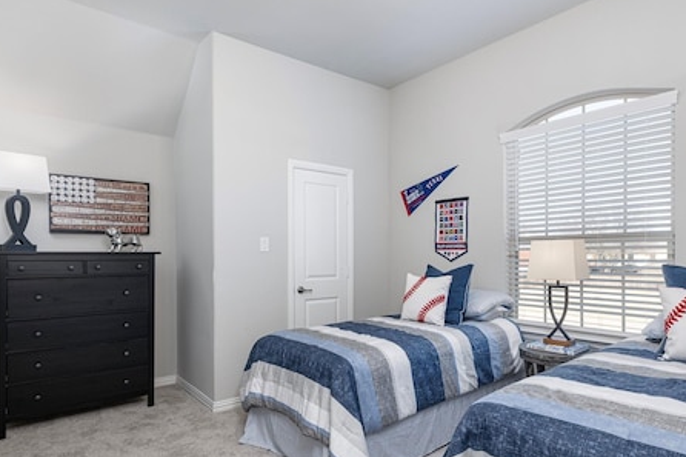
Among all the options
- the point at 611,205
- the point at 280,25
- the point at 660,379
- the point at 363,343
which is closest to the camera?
the point at 660,379

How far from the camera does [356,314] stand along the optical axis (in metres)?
4.18

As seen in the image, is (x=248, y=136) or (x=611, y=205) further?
(x=248, y=136)

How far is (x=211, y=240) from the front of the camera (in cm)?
338

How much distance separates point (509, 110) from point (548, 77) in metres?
0.34

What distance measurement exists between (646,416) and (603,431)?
0.19 m

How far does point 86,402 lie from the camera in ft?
10.2

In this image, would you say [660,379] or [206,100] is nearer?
[660,379]

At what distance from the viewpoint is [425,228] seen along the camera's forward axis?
4.11 meters

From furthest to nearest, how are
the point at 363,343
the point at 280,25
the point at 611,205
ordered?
the point at 280,25 > the point at 611,205 > the point at 363,343

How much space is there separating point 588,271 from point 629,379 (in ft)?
3.81

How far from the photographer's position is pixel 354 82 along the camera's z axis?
4337 mm

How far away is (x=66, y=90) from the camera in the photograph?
3504 mm

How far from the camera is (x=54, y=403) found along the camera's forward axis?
3.00m

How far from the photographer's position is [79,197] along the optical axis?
367 cm

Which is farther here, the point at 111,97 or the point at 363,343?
the point at 111,97

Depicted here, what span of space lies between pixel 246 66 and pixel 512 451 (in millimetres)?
3322

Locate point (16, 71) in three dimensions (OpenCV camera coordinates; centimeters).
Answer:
(-233, -110, 329)

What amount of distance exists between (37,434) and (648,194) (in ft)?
13.9

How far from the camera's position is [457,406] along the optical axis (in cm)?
264

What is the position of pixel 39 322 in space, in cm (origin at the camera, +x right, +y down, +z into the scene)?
(-206, 65, 299)

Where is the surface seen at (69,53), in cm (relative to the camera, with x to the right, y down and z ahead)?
(-198, -126, 334)

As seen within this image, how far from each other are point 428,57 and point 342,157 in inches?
45.1
